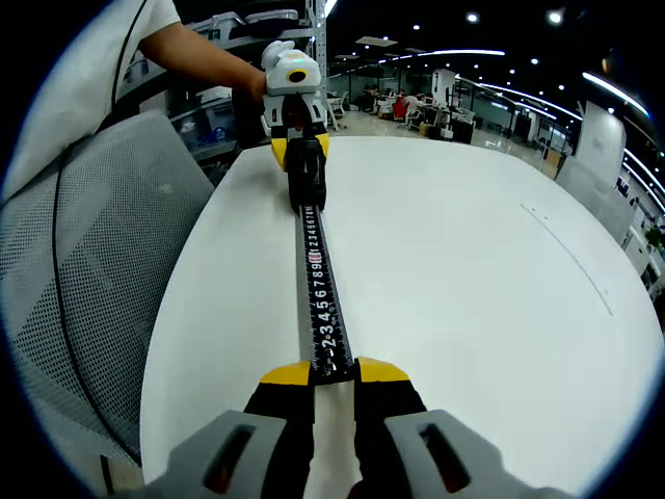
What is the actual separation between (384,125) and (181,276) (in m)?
5.140

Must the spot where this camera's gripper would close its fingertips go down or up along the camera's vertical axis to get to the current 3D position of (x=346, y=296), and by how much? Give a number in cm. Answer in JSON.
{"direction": "up", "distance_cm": 2.9}

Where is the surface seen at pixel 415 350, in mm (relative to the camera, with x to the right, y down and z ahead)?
(57, 68, 143)

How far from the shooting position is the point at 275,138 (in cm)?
26.0

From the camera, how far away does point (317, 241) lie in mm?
201

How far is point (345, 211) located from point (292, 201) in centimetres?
6.8

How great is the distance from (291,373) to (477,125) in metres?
6.677

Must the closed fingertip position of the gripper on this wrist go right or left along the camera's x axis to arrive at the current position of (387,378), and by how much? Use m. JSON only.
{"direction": "right", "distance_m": 0.018}

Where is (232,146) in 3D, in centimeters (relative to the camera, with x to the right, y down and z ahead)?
(-54.2, -57.7, 94.3)

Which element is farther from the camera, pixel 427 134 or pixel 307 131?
pixel 427 134

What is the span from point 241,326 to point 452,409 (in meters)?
0.169

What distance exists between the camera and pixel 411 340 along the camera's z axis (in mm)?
149

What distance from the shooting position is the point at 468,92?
373.4 cm

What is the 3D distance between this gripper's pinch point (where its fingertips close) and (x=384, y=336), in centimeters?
4.2

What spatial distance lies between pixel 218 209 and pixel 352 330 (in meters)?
0.264

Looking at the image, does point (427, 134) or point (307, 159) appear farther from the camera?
point (427, 134)

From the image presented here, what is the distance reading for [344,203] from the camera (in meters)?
0.290

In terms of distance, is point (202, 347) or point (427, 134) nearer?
point (202, 347)

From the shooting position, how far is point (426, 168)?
1.326 ft

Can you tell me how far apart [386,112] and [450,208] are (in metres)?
5.536

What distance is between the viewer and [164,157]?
228mm

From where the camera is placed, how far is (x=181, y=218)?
26.3 centimetres

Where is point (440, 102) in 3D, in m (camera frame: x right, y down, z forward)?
(2.338, -3.499, 3.646)

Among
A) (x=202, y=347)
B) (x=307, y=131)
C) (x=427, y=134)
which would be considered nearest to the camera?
(x=202, y=347)

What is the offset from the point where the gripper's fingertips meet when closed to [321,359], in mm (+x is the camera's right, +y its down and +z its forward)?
(-12, -5, -12)

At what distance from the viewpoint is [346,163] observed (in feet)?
1.342

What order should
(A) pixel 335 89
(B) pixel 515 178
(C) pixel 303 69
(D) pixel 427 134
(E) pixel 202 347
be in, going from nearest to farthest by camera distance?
(E) pixel 202 347
(C) pixel 303 69
(B) pixel 515 178
(D) pixel 427 134
(A) pixel 335 89
